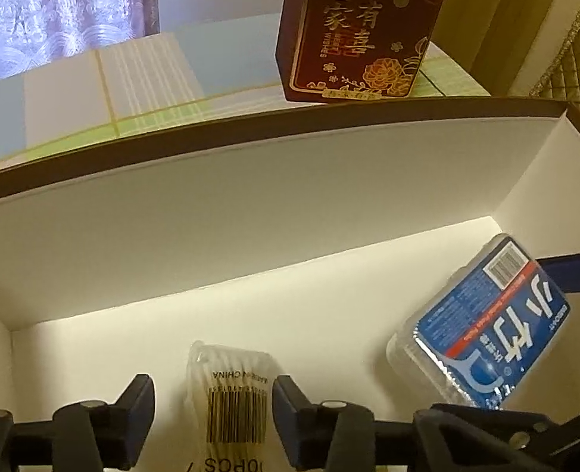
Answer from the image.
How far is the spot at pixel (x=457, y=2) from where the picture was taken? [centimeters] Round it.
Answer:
56cm.
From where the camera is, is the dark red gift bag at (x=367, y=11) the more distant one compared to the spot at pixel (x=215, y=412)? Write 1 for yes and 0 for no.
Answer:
1
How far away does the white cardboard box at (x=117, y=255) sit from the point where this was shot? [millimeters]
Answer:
189mm.
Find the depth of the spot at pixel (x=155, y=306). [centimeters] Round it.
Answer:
23cm.
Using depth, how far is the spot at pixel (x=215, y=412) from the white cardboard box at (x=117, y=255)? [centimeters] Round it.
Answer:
8cm.
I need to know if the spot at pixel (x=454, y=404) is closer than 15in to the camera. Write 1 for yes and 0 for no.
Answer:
1
